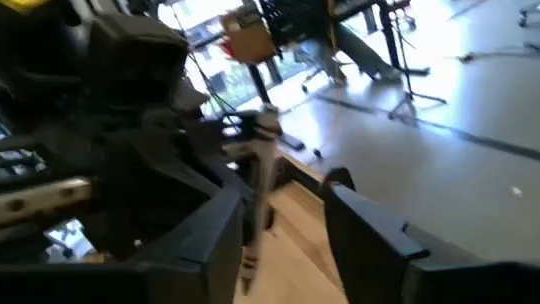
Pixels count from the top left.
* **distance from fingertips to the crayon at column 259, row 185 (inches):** 1.3
